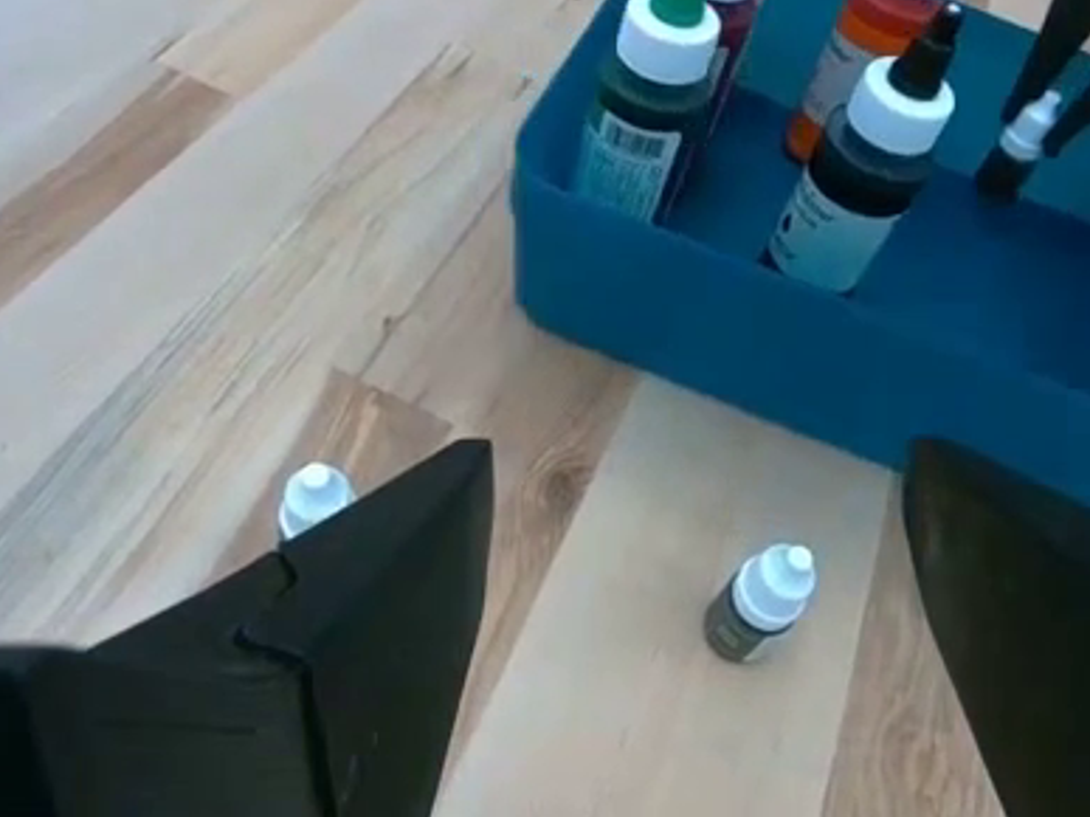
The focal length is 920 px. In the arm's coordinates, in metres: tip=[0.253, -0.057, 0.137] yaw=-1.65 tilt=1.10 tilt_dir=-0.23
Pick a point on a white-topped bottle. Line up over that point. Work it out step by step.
White-topped bottle: pixel (764, 598)
Going straight down, the gripper lands at: (498, 803)
Gap right in the image ~ 0.057 m
Gap up in the image ~ 0.042 m
Image right, in the arm's axes = (cos(yaw), sin(yaw)) = (cos(-1.65), sin(-1.65)) = (-0.079, -0.997)
Image up, in the arm's axes = (-sin(yaw), cos(yaw)) = (0.997, -0.079)
Move = gap right * image right + gap up * image up = 0.057 * (-0.079, -0.997) + 0.042 * (0.997, -0.079) = (0.037, -0.060) m
Target = tip + move = (0.253, -0.057) + (0.037, -0.060) = (0.290, -0.117) m
Length of the move = sqrt(0.037**2 + (-0.060)**2) = 0.070 m
Lined up before the move (within 0.02 m)? 0.070 >= 0.02, so no
